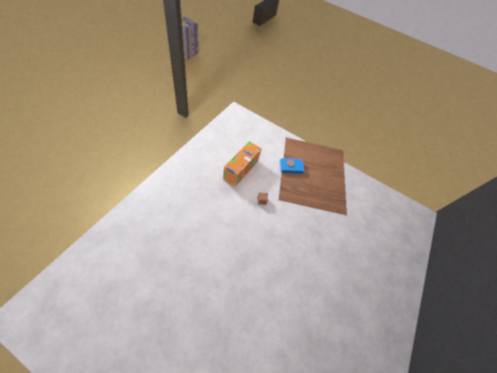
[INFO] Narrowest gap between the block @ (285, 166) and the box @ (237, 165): 9.2 centimeters
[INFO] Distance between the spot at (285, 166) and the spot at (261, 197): 19.9 centimeters
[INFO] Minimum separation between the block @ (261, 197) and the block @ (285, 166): 14.1 centimeters
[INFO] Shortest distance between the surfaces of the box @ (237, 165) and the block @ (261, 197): 9.2 centimeters
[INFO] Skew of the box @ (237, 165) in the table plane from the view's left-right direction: 56°
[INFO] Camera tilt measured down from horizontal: 56°
